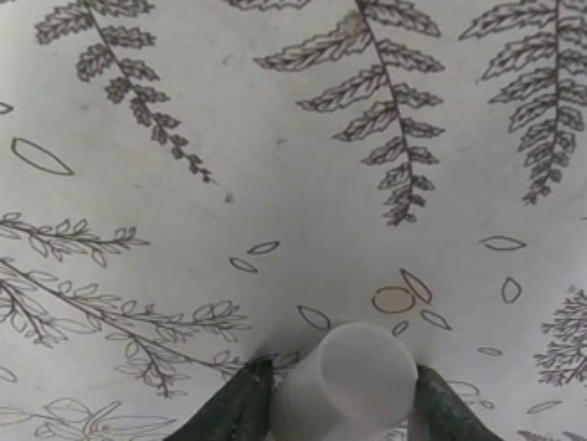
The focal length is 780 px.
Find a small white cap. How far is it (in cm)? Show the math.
Pixel: (341, 402)
Opposite edges: (303, 359), (381, 436)
Apparent size = sqrt((381 - 303)^2 + (436 - 359)^2) = 110 px
Real size ≈ 1.9 cm
Depth = focal length * real size / apparent size = 780 * 1.9 / 110 = 13.5 cm
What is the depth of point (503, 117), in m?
0.100
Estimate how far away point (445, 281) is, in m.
0.126
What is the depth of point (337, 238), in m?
0.117
